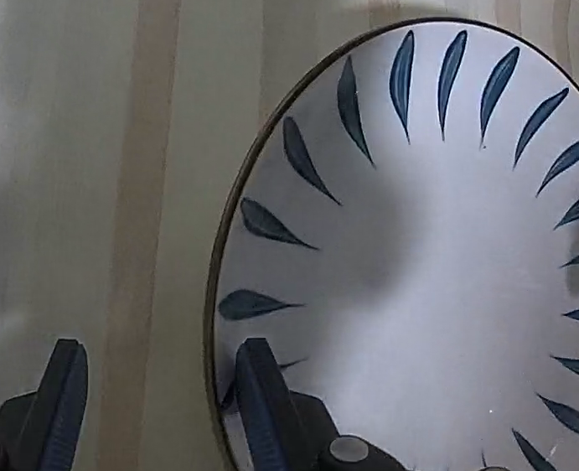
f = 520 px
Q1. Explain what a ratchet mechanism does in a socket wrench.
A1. It lets the handle swing back freely while turning the fastener in only one direction.

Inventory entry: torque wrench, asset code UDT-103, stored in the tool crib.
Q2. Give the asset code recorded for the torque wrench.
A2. UDT-103

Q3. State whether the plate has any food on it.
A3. No food can be seen on the part of the plate in view.

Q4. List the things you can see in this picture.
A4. A white plate with blue teardrop marks and a dark rim, a striped surface beneath it, and dark gripper fingers at the bottom edge.

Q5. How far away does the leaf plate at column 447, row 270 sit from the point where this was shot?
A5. About 18.3 cm

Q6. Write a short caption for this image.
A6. Gripper approaching a blue-patterned plate

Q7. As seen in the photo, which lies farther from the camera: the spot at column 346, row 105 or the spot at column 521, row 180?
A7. The spot at column 521, row 180

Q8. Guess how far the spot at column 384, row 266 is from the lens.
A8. About 17.3 cm

